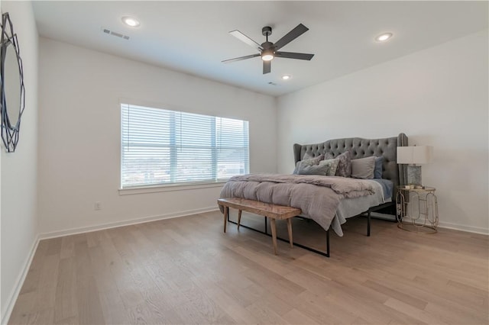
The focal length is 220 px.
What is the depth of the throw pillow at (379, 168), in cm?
369.5
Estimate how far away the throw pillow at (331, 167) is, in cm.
363.7
